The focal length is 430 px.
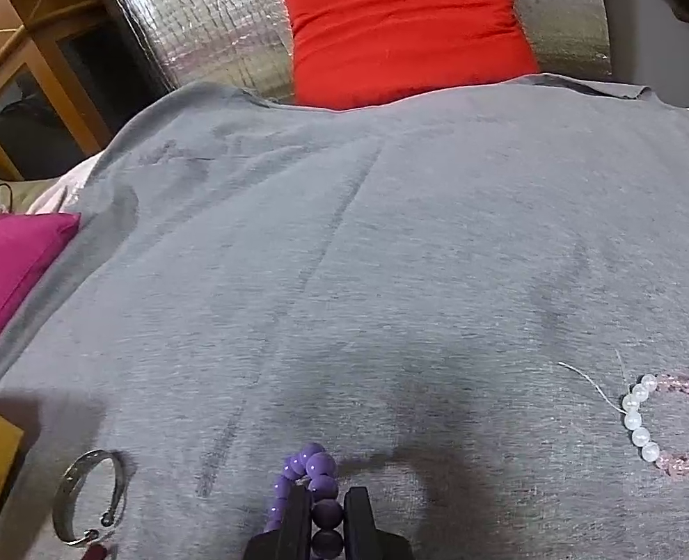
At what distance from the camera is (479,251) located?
237mm

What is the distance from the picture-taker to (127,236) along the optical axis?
0.47 metres

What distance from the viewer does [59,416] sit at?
26.3 centimetres

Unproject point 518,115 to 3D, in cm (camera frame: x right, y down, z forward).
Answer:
(17.6, -17.9, 39.4)

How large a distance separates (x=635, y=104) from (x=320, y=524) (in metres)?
0.52

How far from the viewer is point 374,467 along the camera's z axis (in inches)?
6.10

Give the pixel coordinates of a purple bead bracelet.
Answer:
(312, 475)

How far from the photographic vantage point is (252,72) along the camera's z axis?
90.5cm

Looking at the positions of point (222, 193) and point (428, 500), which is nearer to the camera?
point (428, 500)

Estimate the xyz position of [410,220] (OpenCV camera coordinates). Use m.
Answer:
(0.043, -0.040, 0.282)

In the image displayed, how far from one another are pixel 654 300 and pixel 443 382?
0.12 metres

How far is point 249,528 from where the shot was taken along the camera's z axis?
0.15m

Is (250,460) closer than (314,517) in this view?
No

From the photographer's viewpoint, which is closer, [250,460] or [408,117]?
[250,460]

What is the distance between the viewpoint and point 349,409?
18.0cm

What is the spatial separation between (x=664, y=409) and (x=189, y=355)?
0.26m

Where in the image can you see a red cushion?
(405, 7)

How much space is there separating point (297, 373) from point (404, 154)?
0.25m

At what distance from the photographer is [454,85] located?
23.12 inches
